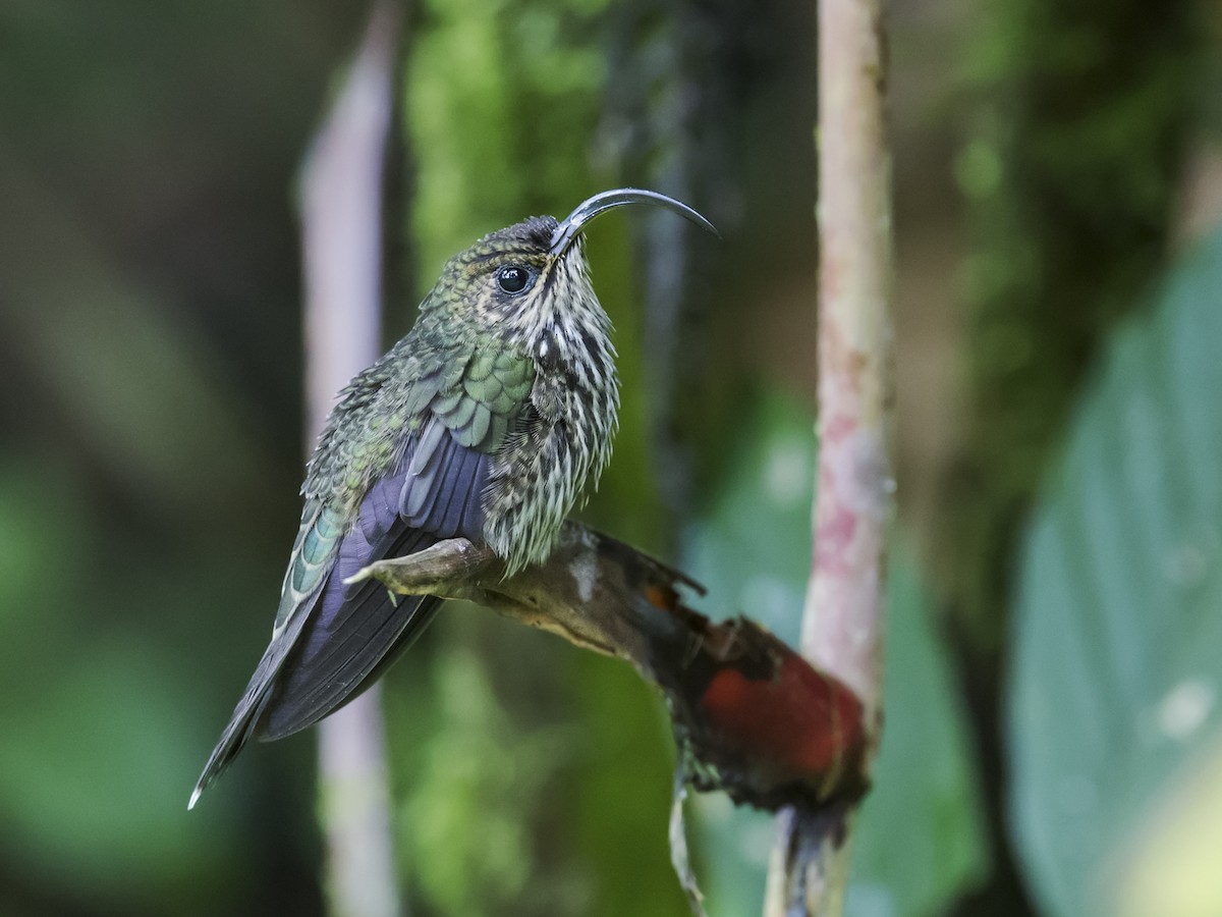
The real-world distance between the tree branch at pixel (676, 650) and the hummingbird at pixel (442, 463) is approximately 50 millimetres.
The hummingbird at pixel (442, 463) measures 39 millimetres across.
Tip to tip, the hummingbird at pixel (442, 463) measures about 113 millimetres.
